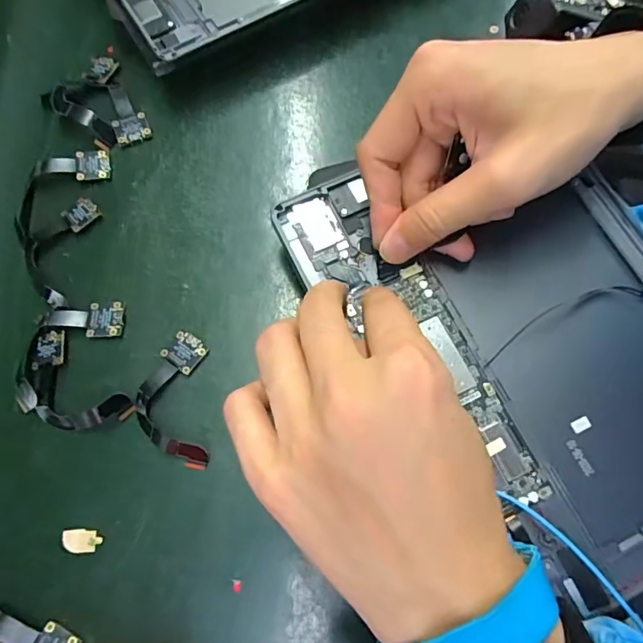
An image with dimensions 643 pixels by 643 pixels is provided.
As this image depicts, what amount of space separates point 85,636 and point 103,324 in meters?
0.15

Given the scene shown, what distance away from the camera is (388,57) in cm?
31.7

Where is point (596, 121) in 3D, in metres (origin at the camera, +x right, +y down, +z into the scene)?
(0.112, -0.082, 0.197)

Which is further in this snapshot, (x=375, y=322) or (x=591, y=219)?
(x=591, y=219)

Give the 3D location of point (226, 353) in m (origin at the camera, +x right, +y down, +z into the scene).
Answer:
(-0.052, 0.017, 0.262)

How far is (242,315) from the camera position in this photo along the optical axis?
26.9cm

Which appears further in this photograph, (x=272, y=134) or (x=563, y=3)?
(x=563, y=3)

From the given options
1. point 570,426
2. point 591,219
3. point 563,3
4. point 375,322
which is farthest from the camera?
point 563,3

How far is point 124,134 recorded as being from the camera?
11.77 inches

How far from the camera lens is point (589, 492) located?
217mm

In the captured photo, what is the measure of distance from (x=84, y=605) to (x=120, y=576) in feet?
0.07

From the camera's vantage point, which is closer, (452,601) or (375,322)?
(452,601)

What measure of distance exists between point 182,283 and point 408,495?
17.9cm

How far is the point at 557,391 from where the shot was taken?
0.23m

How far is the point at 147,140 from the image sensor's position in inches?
11.85

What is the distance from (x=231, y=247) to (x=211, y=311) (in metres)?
0.04

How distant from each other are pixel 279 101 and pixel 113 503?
0.25m

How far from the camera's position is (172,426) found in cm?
24.9

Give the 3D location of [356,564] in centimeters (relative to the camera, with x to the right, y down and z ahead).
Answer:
(1.1, 8.0, 15.9)

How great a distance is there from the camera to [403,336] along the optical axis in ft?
0.53

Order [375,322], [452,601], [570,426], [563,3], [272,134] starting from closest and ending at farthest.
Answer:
[452,601]
[375,322]
[570,426]
[272,134]
[563,3]

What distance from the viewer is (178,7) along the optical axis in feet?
0.98

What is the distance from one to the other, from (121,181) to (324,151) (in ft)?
0.41
